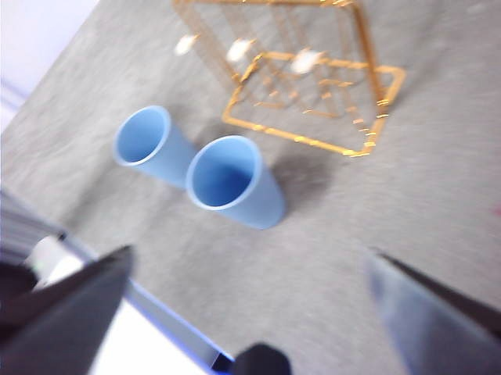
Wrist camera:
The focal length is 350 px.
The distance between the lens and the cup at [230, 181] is 0.419 metres.
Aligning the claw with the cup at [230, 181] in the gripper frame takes 0.030 metres left and 0.074 metres down.
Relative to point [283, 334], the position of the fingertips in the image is higher.
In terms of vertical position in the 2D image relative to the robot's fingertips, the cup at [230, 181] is further up.
